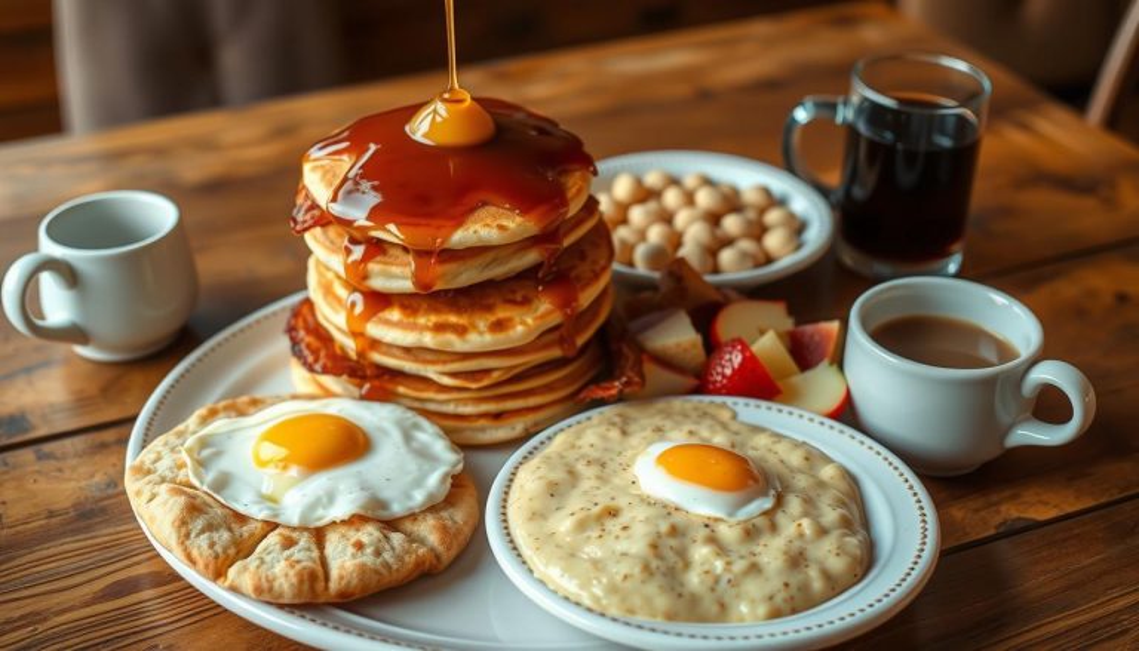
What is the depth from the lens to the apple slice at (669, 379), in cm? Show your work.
Edges: (631, 396), (698, 381)
Actual size across the line of sight: about 3.1 cm
Size in pixels = sqrt((698 - 631)^2 + (396 - 381)^2) = 69 px
Focal length: about 1660 px
Distance from the camera = focal length * actual size / size in pixels = 1660 * 3.1 / 69 = 74.6 cm
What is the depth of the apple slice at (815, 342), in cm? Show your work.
Edges: (788, 344), (840, 344)
Actual size across the line of sight: about 2.4 cm
Size in pixels = 840 - 788 = 52 px
Distance from the camera = focal length * actual size / size in pixels = 1660 * 2.4 / 52 = 76.6 cm
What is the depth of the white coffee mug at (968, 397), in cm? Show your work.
Edges: (846, 384), (1092, 384)
Actual size across the line of sight: about 10.2 cm
Size in pixels = 1092 - 846 = 246 px
Distance from the camera = focal length * actual size / size in pixels = 1660 * 10.2 / 246 = 68.8 cm
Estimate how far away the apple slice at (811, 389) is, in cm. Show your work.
Edges: (775, 400), (848, 400)
Actual size across the line of sight: about 3.3 cm
Size in pixels = 848 - 775 = 73 px
Distance from the camera = focal length * actual size / size in pixels = 1660 * 3.3 / 73 = 75.0 cm
